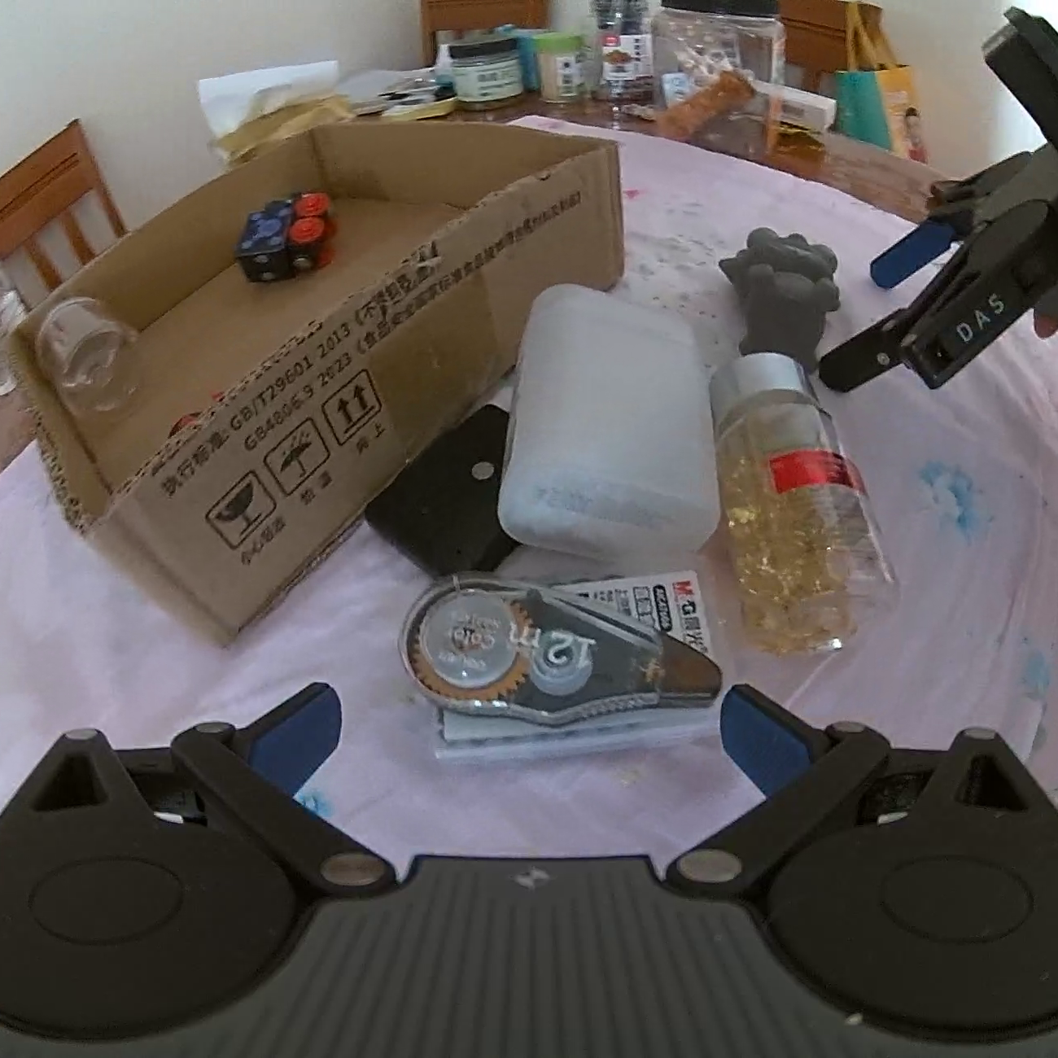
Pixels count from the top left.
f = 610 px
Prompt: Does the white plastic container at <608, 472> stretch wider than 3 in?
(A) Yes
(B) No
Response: B

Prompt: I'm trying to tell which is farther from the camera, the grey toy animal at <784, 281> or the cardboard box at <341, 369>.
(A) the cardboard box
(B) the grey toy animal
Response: B

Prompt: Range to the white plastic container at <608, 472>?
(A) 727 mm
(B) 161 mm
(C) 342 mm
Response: B

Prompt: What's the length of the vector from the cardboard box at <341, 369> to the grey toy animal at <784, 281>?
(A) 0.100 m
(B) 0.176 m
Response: B

